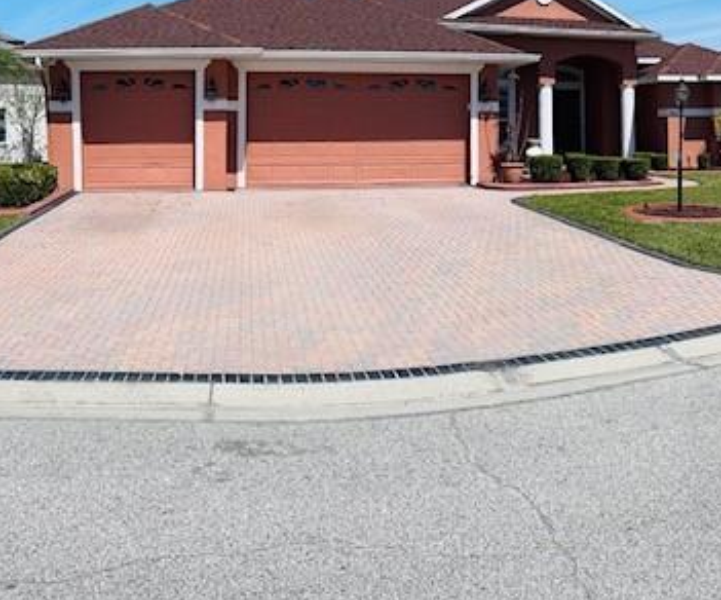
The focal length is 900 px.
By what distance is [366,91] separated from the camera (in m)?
21.3

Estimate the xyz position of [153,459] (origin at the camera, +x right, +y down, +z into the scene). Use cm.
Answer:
(-118, 90, 540)

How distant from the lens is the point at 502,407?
6.32 meters

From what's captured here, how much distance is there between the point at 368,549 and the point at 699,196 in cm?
1641

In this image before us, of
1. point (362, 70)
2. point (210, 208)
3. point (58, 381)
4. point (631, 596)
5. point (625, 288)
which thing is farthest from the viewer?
point (362, 70)

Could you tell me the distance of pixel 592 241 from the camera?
43.7 ft

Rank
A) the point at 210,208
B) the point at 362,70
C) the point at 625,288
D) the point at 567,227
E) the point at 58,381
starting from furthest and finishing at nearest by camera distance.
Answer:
the point at 362,70, the point at 210,208, the point at 567,227, the point at 625,288, the point at 58,381

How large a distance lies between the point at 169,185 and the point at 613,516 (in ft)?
57.6

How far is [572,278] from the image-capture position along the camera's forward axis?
1064 cm

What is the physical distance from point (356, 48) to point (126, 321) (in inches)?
533

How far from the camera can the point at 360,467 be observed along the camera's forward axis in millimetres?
5207

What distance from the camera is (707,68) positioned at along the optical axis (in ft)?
94.6

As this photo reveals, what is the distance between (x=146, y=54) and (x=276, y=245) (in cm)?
828

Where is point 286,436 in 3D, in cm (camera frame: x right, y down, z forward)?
(-45, 85, 582)

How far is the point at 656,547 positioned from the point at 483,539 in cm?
77

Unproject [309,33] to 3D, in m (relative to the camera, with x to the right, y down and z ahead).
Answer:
(-1.24, -6.40, 21.33)

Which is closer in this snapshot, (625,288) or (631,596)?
(631,596)

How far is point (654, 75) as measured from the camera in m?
28.5

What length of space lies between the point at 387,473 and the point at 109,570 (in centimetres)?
163

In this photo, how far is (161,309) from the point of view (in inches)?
368

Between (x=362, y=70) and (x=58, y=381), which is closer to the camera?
(x=58, y=381)

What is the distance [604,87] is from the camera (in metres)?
27.8

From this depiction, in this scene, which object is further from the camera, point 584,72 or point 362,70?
point 584,72
